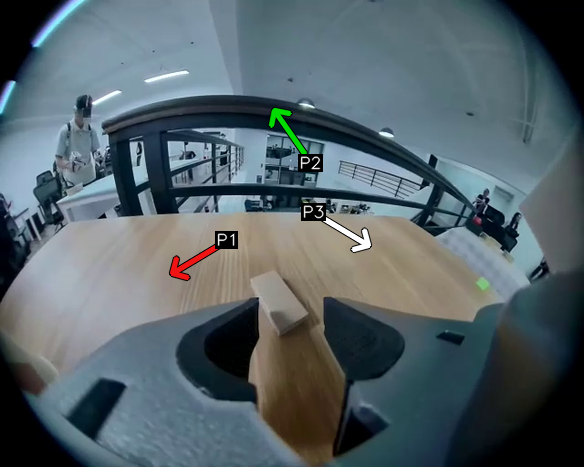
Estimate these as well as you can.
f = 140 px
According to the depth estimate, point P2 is 268 millimetres from the camera.
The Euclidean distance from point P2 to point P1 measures 384 millimetres.
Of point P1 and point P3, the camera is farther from point P3.
